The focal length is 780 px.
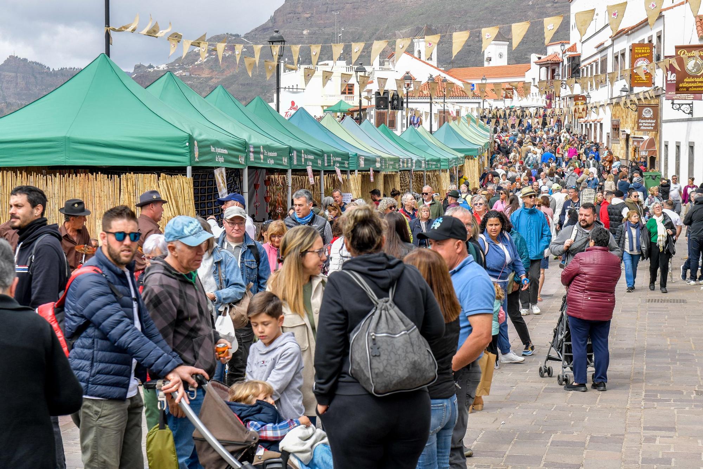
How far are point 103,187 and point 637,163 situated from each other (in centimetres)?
3085

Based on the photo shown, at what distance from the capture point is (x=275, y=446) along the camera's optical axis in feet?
13.8

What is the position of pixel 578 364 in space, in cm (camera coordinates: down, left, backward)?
(129, -225, -777)

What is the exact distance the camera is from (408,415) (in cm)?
325

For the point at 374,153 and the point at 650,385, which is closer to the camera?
the point at 650,385

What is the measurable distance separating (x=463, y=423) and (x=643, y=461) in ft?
5.80

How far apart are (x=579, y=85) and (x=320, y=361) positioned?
253 feet

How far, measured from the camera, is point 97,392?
380 centimetres

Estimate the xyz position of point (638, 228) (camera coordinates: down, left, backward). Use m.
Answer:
(-0.11, -5.43, -14.80)

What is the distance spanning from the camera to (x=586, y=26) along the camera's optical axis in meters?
13.8

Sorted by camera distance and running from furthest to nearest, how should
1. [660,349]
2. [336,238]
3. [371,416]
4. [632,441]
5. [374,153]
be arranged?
[374,153] > [660,349] > [336,238] > [632,441] > [371,416]

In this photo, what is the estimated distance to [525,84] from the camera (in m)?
27.2

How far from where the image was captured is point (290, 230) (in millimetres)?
4961

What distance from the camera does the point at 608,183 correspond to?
22.7m

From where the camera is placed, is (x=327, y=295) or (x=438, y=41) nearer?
(x=327, y=295)

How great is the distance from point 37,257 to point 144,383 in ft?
5.31

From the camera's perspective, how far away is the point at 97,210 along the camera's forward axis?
32.3 feet

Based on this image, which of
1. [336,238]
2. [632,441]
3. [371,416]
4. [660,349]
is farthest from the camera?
[660,349]

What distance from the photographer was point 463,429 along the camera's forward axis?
4.76 m

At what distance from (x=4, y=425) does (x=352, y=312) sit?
136 centimetres

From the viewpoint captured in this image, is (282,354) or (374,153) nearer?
(282,354)

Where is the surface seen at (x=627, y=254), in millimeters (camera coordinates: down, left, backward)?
(374, -5200, -14750)

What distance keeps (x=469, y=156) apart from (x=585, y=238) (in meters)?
28.9
